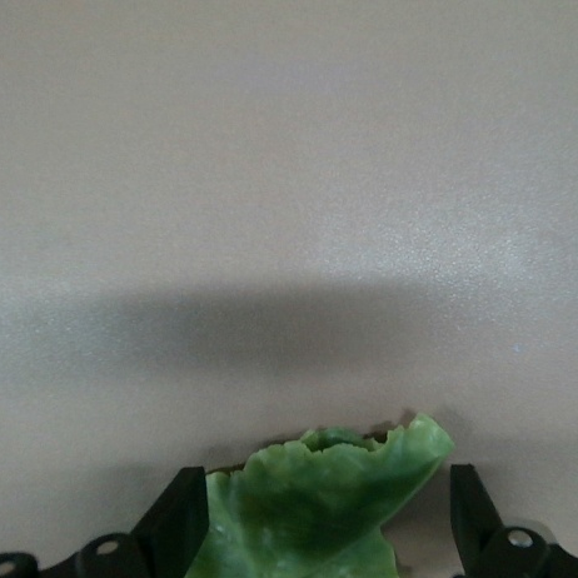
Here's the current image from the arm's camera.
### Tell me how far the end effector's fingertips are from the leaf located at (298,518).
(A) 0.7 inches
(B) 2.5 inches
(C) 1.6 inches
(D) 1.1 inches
A

